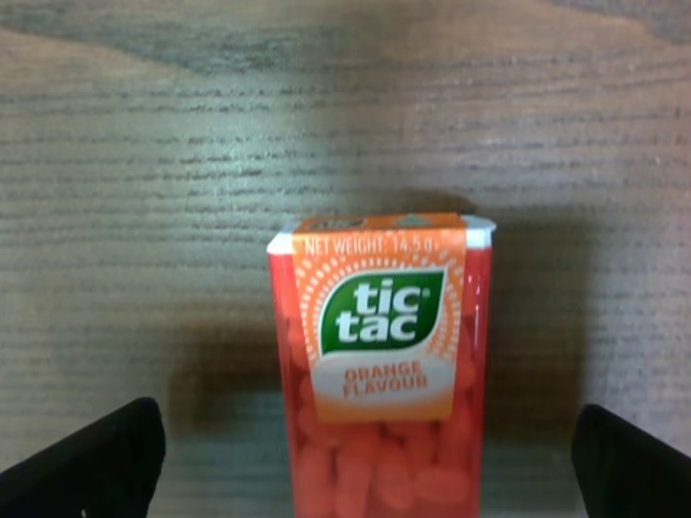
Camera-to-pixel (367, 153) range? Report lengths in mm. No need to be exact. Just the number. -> 87
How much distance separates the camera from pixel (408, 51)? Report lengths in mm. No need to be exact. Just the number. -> 83
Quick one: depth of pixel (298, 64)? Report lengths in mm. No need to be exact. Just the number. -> 84
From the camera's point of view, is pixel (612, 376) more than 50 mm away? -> yes
